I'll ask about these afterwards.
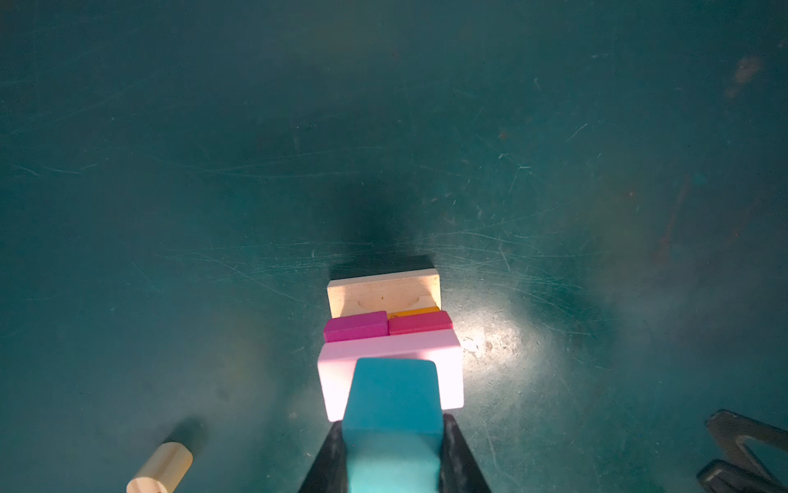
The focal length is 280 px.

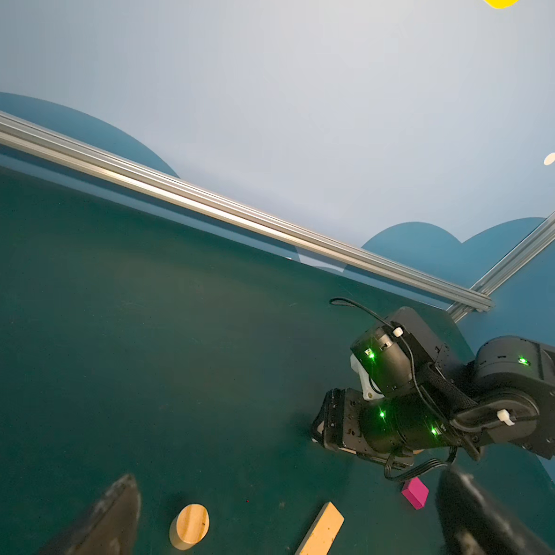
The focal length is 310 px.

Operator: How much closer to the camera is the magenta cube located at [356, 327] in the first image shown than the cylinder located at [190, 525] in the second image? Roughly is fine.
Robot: 0.15 meters
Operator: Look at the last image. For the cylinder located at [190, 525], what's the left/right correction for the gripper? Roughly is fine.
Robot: left 0.08 meters
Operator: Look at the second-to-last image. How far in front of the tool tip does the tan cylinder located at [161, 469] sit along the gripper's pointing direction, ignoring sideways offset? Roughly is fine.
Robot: 0.07 meters
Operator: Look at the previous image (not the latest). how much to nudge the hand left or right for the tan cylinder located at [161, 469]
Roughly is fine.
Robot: left 0.17 meters
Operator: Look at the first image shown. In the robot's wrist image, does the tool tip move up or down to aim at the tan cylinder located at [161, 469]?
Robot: down
